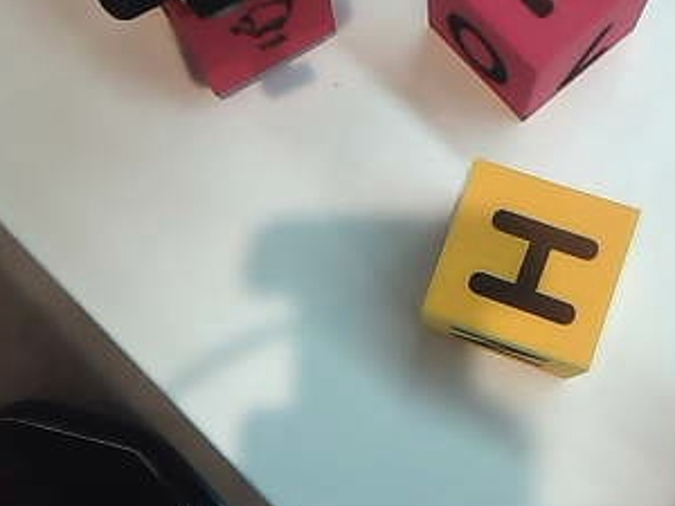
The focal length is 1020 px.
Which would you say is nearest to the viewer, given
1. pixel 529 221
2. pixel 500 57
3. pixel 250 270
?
pixel 529 221

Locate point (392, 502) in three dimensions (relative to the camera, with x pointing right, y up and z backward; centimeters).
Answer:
(1.8, -8.3, -34.4)

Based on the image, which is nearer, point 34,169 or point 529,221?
point 529,221

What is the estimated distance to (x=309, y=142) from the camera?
36.7 cm

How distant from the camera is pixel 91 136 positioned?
0.38m

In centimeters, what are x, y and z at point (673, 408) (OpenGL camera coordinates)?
(10.9, -5.0, -34.2)

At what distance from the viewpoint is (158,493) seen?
3.460ft

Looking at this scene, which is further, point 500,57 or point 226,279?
point 226,279

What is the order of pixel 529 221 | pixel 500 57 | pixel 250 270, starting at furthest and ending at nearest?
pixel 250 270 > pixel 500 57 > pixel 529 221

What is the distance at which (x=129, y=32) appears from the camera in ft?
1.25

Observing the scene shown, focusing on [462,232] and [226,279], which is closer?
[462,232]

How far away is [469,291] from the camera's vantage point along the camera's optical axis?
0.30m

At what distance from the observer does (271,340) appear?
356 mm

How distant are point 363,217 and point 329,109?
4.2 centimetres

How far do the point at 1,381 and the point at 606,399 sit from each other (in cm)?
95.8

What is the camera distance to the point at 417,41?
37.0 centimetres

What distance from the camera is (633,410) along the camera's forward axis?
13.51 inches

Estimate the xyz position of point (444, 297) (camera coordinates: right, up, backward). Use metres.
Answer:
(0.031, -0.013, -0.304)

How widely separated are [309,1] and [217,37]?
3.3cm

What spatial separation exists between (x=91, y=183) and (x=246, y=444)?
0.11 m

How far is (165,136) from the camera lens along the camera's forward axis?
0.37 m

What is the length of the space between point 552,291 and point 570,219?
0.073ft

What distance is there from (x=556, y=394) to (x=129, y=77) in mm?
190
